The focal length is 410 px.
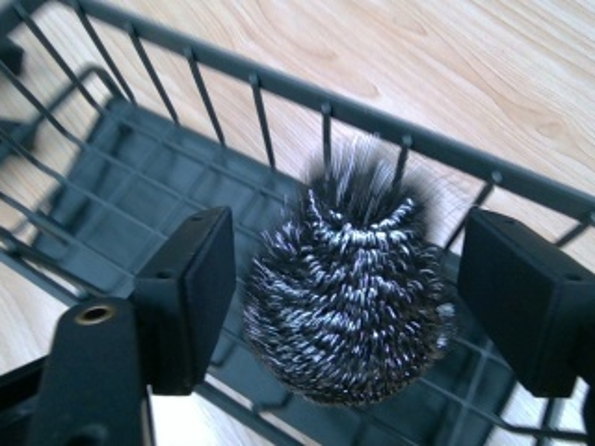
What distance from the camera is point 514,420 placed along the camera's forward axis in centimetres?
17.1

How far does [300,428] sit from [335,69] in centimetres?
21.2

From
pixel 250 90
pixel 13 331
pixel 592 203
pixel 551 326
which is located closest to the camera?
pixel 551 326

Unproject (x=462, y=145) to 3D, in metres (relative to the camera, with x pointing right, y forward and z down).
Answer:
(0.042, 0.101, -0.020)

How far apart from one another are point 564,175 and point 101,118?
0.251 meters

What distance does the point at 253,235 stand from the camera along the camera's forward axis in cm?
18.0

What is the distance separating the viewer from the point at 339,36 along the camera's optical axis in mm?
277

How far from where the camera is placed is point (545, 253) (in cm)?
7.3

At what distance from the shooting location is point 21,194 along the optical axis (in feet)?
0.799

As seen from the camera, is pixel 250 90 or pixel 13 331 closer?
pixel 13 331

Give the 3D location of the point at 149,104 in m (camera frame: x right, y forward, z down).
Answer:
(-0.095, 0.264, -0.076)

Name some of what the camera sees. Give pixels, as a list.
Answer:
- round steel-wool scourer (350, 307)
- wire wall (443, 147)

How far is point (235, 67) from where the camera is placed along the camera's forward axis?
0.135 metres

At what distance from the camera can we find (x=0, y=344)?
0.204 metres

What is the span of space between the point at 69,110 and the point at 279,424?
0.766 ft

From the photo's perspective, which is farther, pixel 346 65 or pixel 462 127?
pixel 346 65

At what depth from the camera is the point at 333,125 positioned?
24.6 centimetres
